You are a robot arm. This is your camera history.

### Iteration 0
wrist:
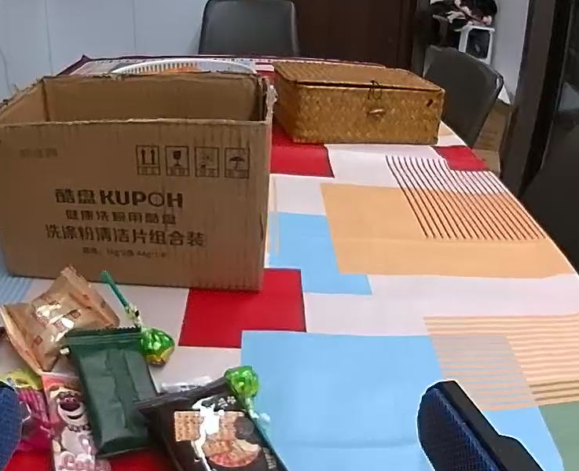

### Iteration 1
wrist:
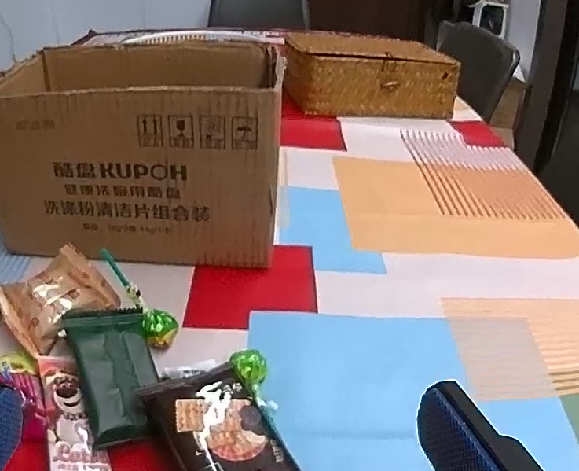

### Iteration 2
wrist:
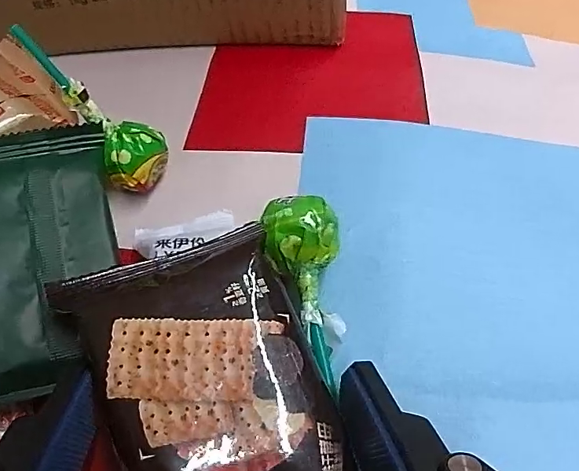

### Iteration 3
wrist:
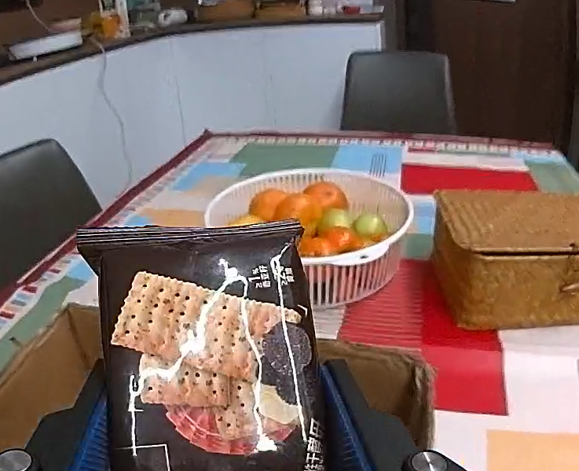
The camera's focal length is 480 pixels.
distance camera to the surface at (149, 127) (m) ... 1.828
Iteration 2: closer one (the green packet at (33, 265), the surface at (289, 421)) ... surface at (289, 421)
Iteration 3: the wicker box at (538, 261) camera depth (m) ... 0.445
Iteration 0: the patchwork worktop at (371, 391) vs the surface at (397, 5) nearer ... patchwork worktop at (371, 391)
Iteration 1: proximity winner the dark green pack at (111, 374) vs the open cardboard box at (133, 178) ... dark green pack
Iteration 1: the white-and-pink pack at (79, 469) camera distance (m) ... 0.216
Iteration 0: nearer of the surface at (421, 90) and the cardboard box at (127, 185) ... cardboard box at (127, 185)
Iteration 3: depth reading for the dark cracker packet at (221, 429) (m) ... 0.097
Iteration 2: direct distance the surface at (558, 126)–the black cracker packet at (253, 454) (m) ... 0.181
